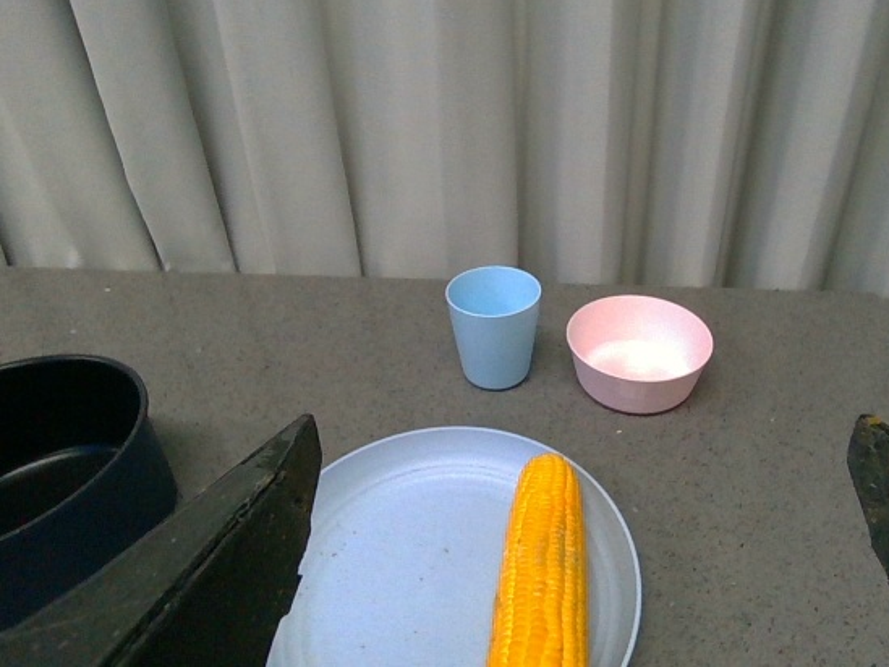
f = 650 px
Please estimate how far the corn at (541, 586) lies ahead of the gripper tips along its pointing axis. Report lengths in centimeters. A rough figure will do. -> Approximately 13 cm
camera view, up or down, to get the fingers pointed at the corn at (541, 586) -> Down
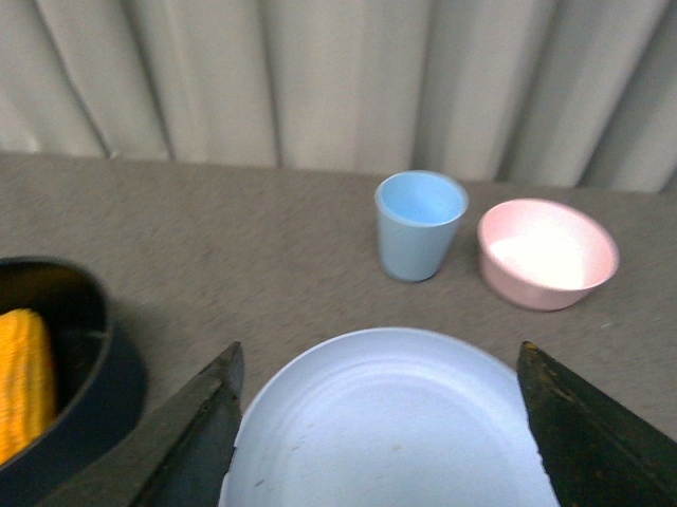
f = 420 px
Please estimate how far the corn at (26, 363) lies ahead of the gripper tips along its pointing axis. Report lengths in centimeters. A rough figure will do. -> Approximately 14 cm
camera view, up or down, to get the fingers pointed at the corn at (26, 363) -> Down
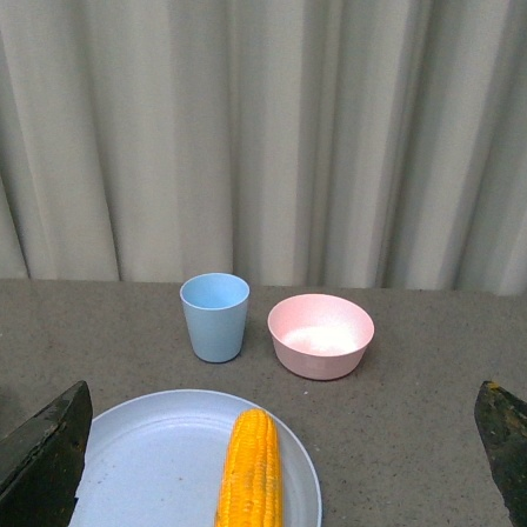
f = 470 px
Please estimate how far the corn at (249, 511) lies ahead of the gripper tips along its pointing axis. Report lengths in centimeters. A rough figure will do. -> Approximately 13 cm
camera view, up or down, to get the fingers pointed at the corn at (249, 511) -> Down
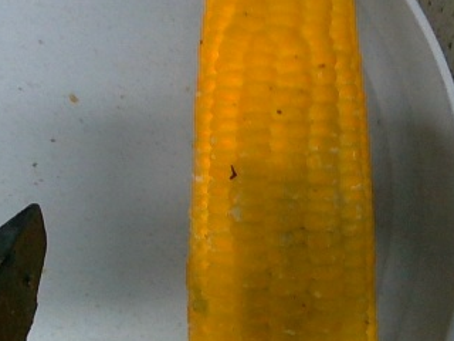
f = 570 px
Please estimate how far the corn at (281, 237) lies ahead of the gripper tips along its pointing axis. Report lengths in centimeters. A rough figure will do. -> Approximately 2 cm
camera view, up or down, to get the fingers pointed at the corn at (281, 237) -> Down
